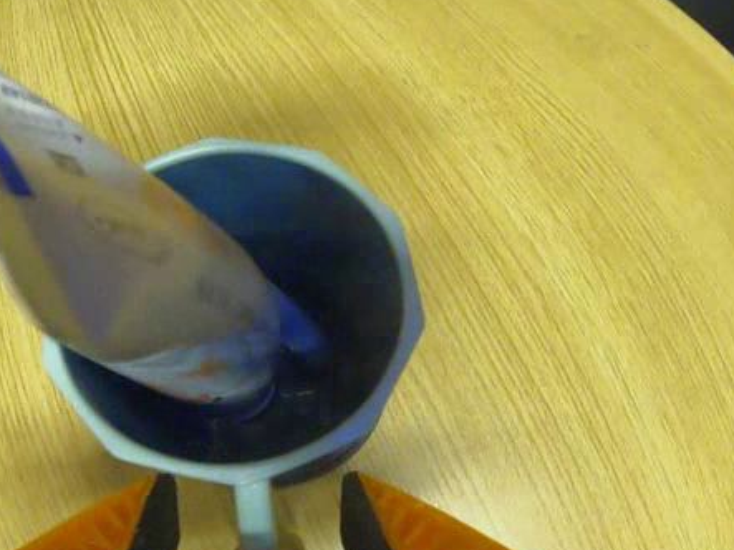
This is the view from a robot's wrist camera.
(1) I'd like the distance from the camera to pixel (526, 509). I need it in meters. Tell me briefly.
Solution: From where the picture was taken, pixel (526, 509) is about 0.232 m away.
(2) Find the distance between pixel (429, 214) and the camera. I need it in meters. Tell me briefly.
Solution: The camera is separated from pixel (429, 214) by 0.292 m.
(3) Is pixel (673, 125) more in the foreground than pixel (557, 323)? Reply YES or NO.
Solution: NO
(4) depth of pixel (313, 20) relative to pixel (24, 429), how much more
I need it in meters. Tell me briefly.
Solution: From the viewpoint, pixel (313, 20) is farther than pixel (24, 429) by approximately 0.132 m.
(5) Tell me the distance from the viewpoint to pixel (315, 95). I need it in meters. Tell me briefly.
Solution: Pixel (315, 95) sits 0.317 m from the camera.
